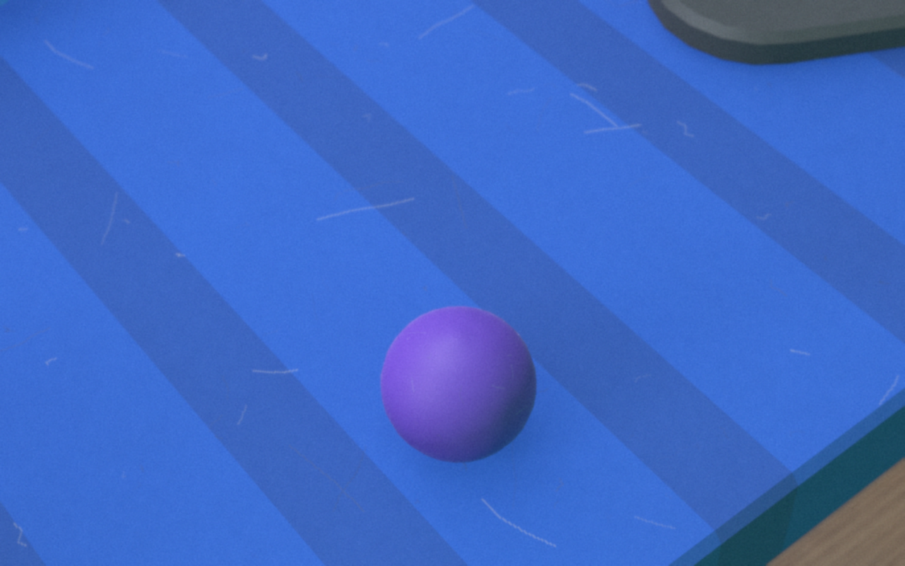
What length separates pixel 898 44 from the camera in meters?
0.356

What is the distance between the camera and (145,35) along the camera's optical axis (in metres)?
0.369

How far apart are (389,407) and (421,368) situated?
1.1 centimetres

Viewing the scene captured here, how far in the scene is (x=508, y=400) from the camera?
0.273 metres

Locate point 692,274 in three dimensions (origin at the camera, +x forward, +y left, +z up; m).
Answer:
(0.317, -0.048, 0.002)

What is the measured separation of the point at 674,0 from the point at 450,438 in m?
0.134

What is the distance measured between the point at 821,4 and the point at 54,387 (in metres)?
0.186

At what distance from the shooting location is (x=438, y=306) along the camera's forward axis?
1.028ft

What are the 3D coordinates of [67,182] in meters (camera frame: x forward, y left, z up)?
(0.338, 0.082, 0.021)

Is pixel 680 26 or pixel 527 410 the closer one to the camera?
pixel 527 410

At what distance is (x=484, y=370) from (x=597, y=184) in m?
0.077

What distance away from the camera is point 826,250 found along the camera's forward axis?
0.321m

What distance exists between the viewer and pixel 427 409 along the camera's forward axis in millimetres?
271

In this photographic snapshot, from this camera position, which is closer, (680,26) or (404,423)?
(404,423)

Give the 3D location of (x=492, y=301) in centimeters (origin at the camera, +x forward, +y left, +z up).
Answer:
(31.4, -0.8, -0.4)

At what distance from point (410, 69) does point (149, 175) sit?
0.210 ft

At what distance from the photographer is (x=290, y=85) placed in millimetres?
357

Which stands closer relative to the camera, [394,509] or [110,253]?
[394,509]

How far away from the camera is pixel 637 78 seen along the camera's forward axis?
13.98 inches

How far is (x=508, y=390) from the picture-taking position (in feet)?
0.894

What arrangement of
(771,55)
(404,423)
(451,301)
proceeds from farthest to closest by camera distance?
(771,55) > (451,301) > (404,423)

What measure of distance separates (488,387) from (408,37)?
0.123 metres

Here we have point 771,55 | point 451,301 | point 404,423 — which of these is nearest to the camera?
point 404,423
